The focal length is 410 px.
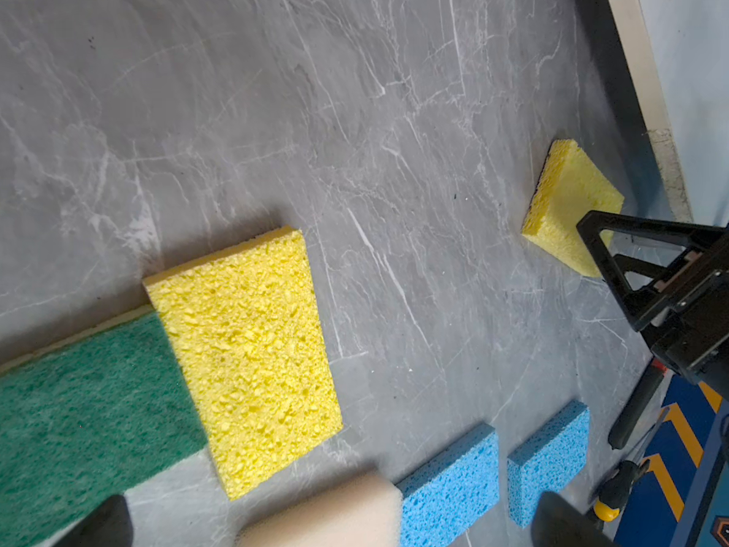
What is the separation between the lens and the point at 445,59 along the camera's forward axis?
0.264 meters

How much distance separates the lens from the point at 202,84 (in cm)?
18.1

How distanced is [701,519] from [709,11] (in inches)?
25.46

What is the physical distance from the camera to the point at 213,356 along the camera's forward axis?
0.189m

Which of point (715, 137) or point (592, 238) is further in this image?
point (715, 137)

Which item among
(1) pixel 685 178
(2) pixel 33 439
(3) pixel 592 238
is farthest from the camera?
(1) pixel 685 178

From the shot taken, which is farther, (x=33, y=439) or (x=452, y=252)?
(x=452, y=252)

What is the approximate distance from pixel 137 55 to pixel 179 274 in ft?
0.280

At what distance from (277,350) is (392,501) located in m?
0.141

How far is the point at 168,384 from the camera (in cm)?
17.5

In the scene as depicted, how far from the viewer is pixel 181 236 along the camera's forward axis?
0.186 metres

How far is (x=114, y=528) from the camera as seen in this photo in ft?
0.266

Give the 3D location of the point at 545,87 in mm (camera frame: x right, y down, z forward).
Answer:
(138, -134, 331)

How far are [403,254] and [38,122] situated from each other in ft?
0.646

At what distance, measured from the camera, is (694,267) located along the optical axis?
242 millimetres

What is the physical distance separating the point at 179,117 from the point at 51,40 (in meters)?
0.049

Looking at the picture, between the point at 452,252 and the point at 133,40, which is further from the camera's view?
the point at 452,252

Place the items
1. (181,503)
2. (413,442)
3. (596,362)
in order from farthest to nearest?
(596,362) > (413,442) > (181,503)

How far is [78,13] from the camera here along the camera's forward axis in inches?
5.89

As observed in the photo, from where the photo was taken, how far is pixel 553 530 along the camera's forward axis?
0.091 metres

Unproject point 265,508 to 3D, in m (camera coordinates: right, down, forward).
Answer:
(-0.061, 0.134, 0.243)

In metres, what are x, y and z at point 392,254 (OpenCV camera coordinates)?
(0.016, -0.011, 0.266)

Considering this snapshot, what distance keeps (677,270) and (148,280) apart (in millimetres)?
289
